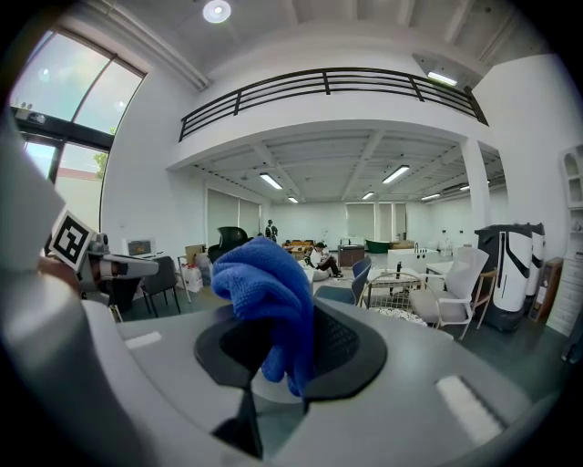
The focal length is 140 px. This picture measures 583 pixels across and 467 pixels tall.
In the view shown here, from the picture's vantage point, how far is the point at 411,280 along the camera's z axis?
1.227m

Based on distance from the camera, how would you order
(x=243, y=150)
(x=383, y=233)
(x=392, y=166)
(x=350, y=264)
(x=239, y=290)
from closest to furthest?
(x=239, y=290), (x=243, y=150), (x=392, y=166), (x=350, y=264), (x=383, y=233)

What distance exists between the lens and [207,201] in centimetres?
327.6

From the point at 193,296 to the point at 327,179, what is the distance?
4444 millimetres

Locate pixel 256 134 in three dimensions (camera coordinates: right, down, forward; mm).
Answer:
(-509, -1290, 1605)

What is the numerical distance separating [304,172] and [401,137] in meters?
2.446

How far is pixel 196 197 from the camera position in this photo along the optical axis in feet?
9.711

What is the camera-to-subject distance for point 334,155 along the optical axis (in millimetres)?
2643

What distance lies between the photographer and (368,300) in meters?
1.371

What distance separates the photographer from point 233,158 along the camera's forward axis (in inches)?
103.64

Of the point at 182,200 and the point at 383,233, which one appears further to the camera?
the point at 383,233

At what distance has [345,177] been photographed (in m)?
3.885

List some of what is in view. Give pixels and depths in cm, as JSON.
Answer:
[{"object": "cloth", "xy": [267, 293], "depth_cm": 6.9}]

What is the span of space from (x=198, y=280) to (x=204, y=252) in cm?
99.4

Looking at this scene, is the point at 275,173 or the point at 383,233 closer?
the point at 275,173

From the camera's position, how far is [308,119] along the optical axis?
4.609ft

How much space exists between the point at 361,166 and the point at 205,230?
414.2 centimetres

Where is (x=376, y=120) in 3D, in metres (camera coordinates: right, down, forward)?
(0.983, -1.301, 1.232)
